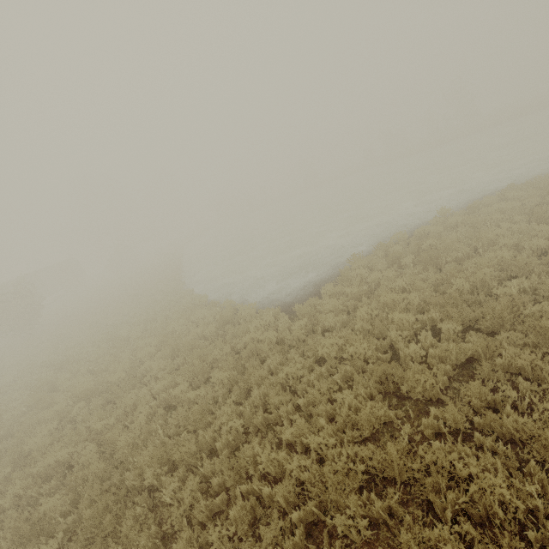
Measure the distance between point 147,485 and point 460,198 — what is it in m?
18.2

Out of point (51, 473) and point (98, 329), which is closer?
point (51, 473)

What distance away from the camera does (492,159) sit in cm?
2177

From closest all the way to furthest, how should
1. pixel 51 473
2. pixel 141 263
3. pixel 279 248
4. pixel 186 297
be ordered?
pixel 51 473, pixel 186 297, pixel 279 248, pixel 141 263

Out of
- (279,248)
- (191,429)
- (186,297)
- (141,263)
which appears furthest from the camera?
(141,263)

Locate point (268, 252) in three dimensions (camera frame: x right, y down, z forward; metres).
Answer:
(-0.52, -1.77, 22.16)

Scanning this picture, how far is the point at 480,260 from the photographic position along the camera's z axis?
7383 millimetres

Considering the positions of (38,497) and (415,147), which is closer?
(38,497)

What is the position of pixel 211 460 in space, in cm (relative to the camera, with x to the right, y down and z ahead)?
(-130, 383, 566)

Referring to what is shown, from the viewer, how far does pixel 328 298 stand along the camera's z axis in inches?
369

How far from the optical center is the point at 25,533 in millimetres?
5035

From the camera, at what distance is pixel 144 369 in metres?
9.84

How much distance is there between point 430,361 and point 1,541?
9051mm

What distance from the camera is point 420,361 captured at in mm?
5840

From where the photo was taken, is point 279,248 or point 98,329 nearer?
point 98,329

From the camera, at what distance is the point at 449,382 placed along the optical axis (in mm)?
5207

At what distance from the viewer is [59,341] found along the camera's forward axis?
59.9 ft

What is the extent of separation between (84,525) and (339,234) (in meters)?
17.3

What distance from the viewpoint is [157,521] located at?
470 cm
